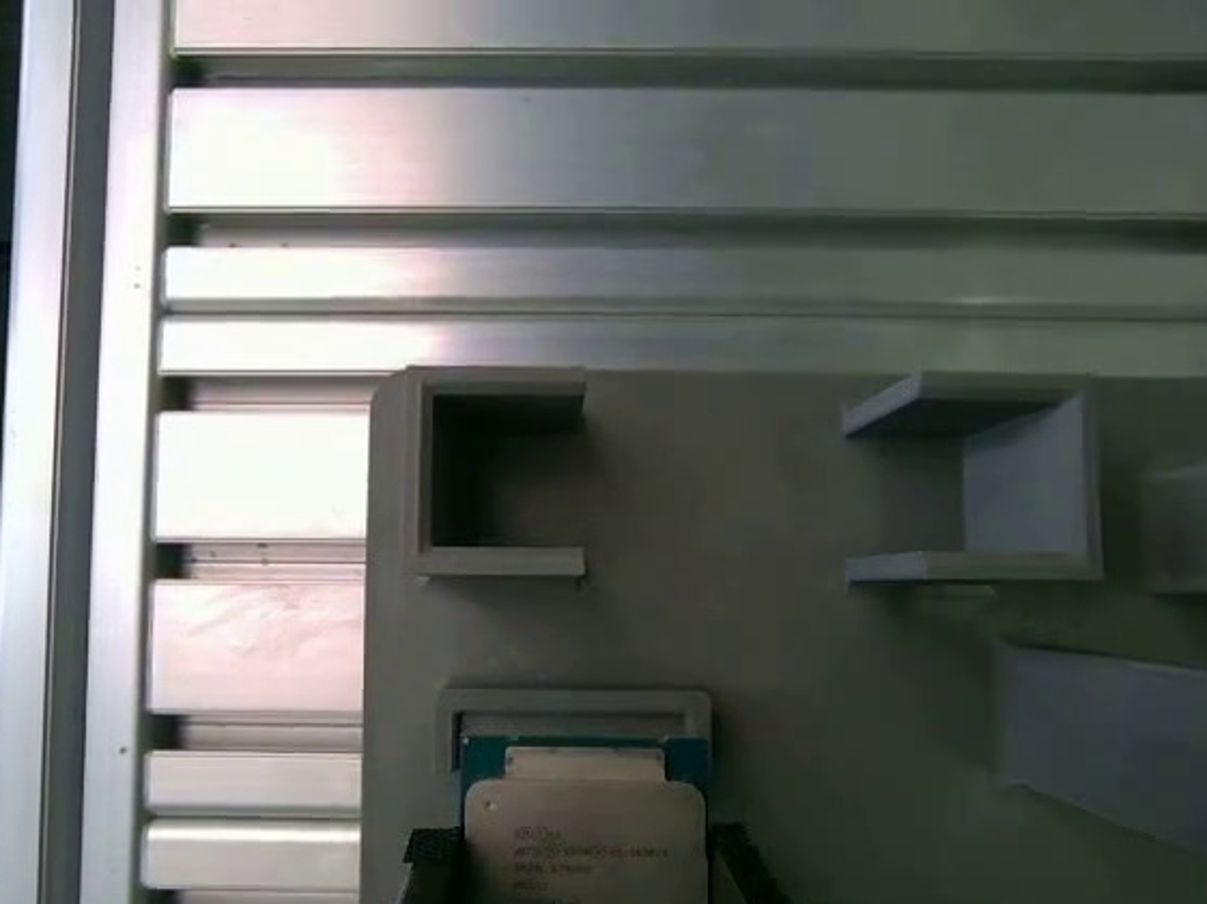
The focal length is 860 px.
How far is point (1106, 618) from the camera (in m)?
0.190
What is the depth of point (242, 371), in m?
0.204
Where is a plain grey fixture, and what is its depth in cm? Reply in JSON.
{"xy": [1020, 431], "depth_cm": 16.9}
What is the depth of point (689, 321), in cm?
20.3
